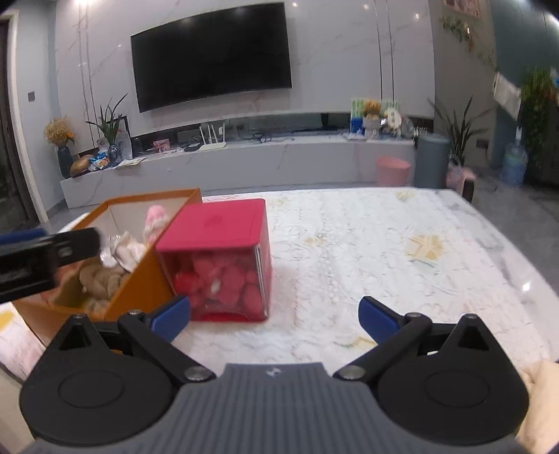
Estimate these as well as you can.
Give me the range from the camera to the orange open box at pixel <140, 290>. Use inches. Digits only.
9.1
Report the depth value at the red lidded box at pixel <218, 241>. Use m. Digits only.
0.274
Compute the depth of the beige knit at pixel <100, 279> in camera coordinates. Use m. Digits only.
0.274
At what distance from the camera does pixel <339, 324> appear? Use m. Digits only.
0.304
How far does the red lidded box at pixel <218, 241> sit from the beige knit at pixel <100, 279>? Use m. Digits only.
0.168
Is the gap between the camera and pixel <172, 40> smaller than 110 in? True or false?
True.
